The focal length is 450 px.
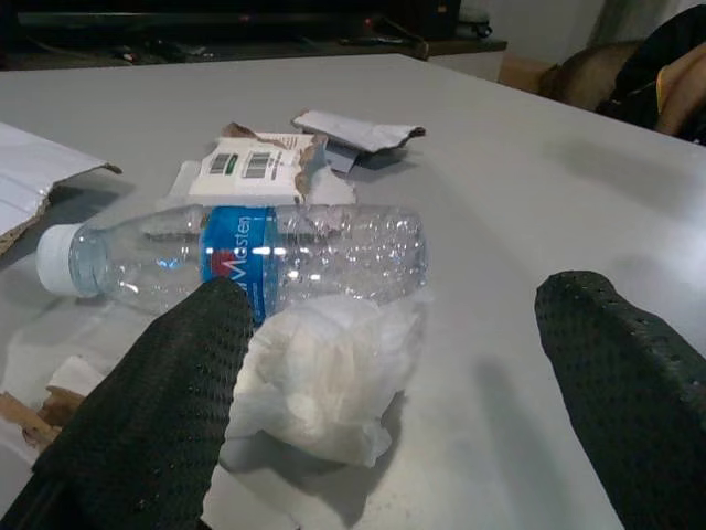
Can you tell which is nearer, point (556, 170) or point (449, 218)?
point (449, 218)

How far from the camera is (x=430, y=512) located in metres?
0.138

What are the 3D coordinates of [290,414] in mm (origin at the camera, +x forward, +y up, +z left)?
(144, -48, 22)

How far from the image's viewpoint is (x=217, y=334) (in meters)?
0.080

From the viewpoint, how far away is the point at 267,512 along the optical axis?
133 mm

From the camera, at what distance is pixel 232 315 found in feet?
0.291

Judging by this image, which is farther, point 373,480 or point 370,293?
point 370,293

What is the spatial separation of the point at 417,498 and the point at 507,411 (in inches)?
2.07

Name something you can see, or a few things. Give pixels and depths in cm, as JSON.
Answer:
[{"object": "crumpled white tissue", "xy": [321, 375], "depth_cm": 14.8}]

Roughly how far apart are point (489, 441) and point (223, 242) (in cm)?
12.4

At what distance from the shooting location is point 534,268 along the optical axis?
251 millimetres

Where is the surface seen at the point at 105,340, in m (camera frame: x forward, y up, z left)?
(0.183, -0.030, 0.104)

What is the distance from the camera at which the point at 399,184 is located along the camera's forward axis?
1.111 feet

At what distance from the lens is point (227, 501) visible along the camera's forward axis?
0.135 m

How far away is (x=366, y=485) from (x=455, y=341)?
0.080 metres

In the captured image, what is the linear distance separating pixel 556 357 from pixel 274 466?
0.323 ft

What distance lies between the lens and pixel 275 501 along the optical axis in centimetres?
13.6

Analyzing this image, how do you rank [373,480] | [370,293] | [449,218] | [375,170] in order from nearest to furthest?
[373,480] < [370,293] < [449,218] < [375,170]
